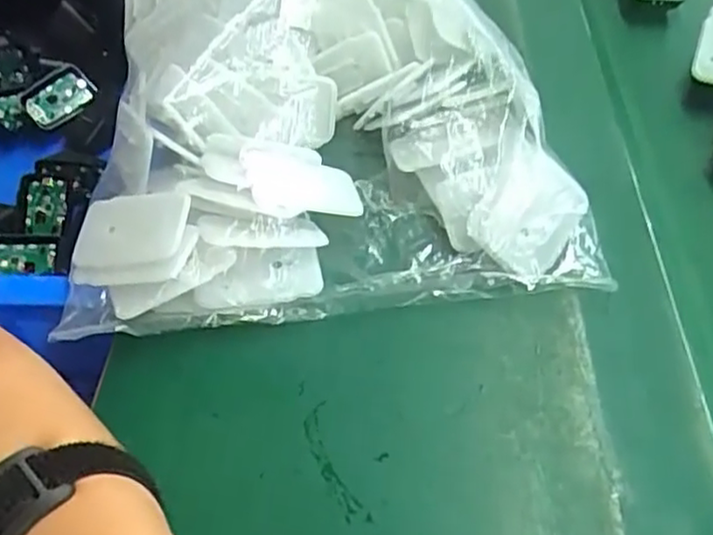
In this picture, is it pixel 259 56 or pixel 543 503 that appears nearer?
pixel 543 503

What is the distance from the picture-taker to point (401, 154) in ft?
1.36

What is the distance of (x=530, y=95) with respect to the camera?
395 mm

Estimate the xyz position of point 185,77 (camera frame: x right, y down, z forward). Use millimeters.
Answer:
(-100, -110, 388)

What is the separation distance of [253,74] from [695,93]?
0.979ft

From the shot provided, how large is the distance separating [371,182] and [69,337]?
192 millimetres

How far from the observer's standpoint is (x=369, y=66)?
43.9 cm

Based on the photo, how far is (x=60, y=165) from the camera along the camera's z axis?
560 mm

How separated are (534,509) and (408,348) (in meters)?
0.09

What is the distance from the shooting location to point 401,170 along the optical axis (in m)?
0.41

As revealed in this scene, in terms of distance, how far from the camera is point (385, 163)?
414mm

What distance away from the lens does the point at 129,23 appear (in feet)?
1.54

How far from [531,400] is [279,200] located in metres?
0.16

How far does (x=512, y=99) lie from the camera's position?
1.297 feet

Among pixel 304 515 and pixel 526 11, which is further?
pixel 526 11

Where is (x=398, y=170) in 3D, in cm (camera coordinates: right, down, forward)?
(2.5, -5.9, 41.3)

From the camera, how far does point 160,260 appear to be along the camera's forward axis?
35.0 cm

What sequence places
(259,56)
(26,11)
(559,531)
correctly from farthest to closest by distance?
(26,11), (259,56), (559,531)

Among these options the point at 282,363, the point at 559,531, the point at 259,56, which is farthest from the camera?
the point at 259,56

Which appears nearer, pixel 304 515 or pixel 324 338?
pixel 304 515

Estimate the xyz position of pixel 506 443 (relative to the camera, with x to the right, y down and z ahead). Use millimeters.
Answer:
(69, 81, 324)

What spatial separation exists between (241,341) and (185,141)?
0.405ft

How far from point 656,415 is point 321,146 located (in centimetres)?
23.0
